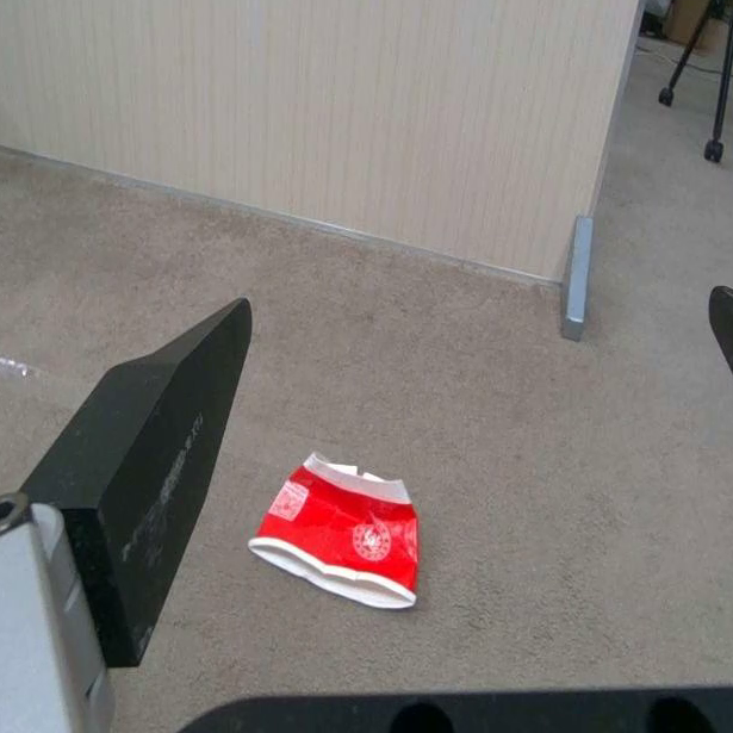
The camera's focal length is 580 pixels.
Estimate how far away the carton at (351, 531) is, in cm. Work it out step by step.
True size ~ 15.6 cm
Opposite edges: (271, 502), (419, 557)
Size in the image = sqrt((419 - 271)**2 + (557 - 502)**2) = 158 px
Distance = focal length * true size / size in the image = 580 * 15.6 / 158 = 57.3 cm
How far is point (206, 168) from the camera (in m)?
1.023
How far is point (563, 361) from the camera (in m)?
0.894
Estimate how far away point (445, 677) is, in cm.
51.5
